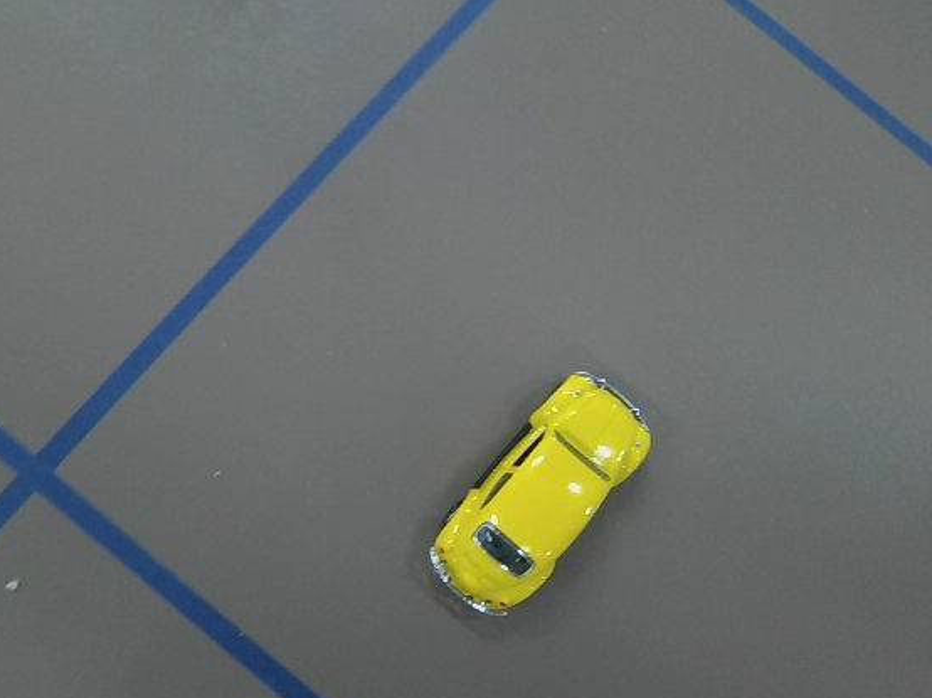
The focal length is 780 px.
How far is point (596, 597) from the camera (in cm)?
34.4
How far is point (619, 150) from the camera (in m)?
0.379
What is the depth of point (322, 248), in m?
0.355
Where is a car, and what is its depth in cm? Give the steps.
Pixel: (582, 443)
Edge pixels: (456, 594), (625, 397)
Size in the image = √((625 - 456)² + (594 - 397)²) = 260 px
Physical size ≈ 11.2 cm
Distance from the camera = focal length × physical size / size in the image = 780 × 11.2 / 260 = 33.6 cm
